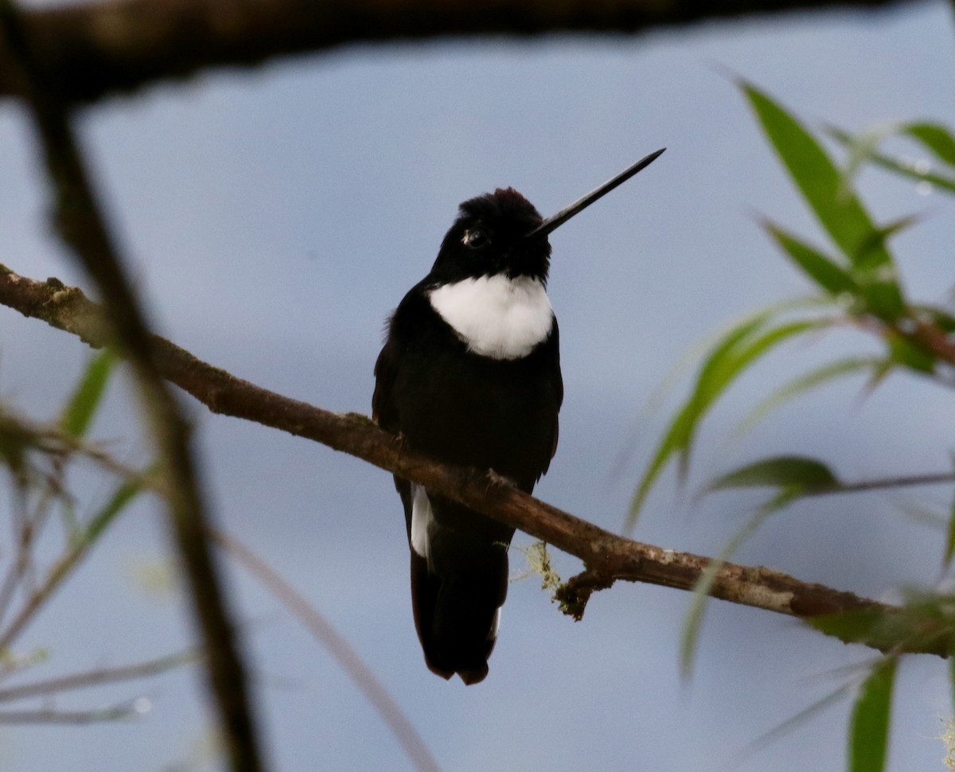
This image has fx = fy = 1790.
Input: How much is the width of the narrow green leaf near (830, 200)? Reply in plain English.
Output: 9 millimeters wide.
Input: What length does the narrow green leaf near (830, 200) have? Reply in plain English.
Output: 60 millimeters.
Input: distance from camera to the narrow green leaf near (830, 200)? Reply in plain English.
Output: I'd say 385 millimeters.
